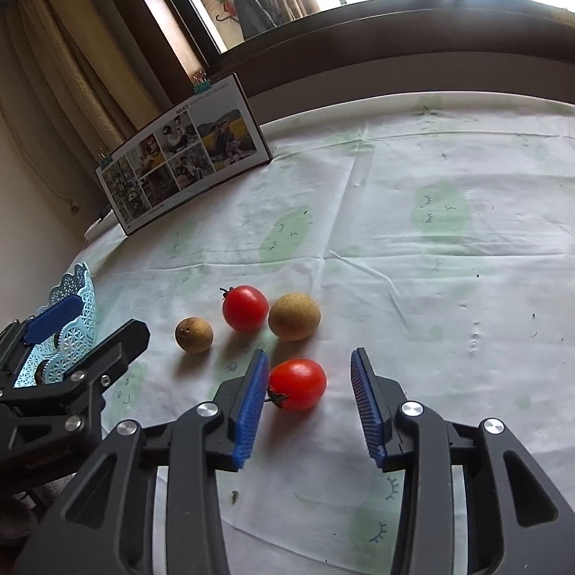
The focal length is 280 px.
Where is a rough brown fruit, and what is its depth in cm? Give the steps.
Position in the image: (295, 315)
Endpoints: (276, 335), (312, 299)
Apparent size = sqrt((312 - 276)^2 + (335 - 299)^2) = 51 px
Actual size: about 2.8 cm
Depth = focal length * actual size / apparent size = 280 * 2.8 / 51 = 15.4 cm
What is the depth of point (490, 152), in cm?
20.2
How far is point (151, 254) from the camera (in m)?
0.31
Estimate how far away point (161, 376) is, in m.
0.18
